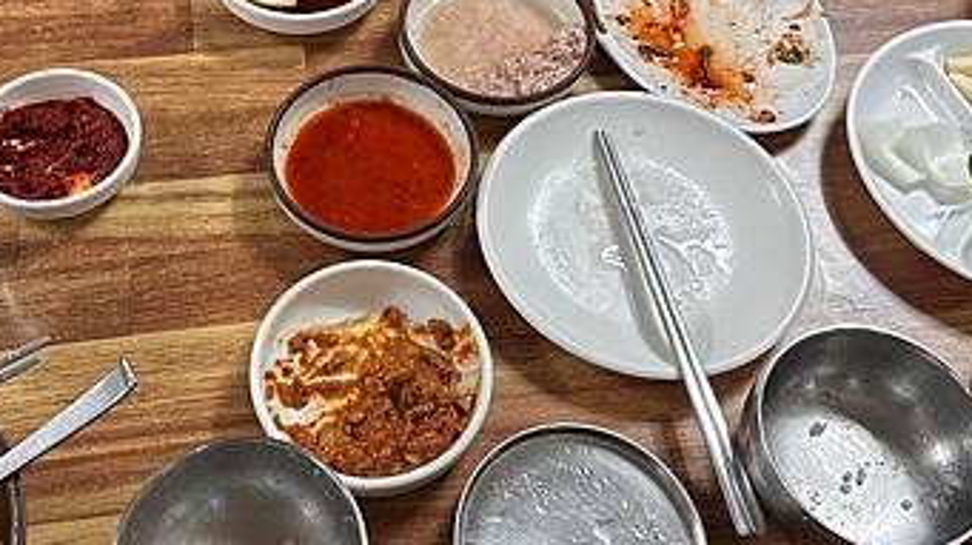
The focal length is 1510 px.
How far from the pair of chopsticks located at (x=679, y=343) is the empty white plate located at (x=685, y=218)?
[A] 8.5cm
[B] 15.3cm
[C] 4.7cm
A
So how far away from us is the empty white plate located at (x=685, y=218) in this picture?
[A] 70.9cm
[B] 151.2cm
A
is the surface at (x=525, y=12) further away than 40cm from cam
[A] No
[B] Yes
B
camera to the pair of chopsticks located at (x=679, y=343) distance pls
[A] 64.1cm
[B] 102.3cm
A
